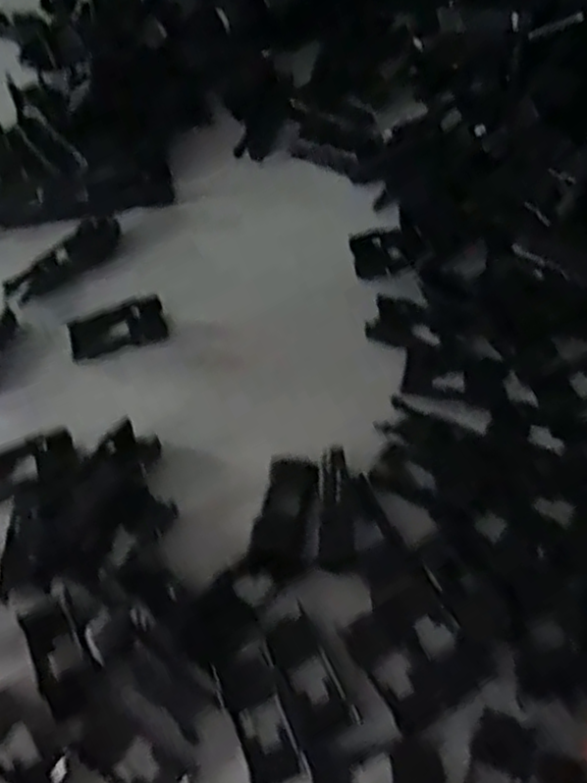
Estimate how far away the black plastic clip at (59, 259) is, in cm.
42.9
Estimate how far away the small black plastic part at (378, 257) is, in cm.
41.2
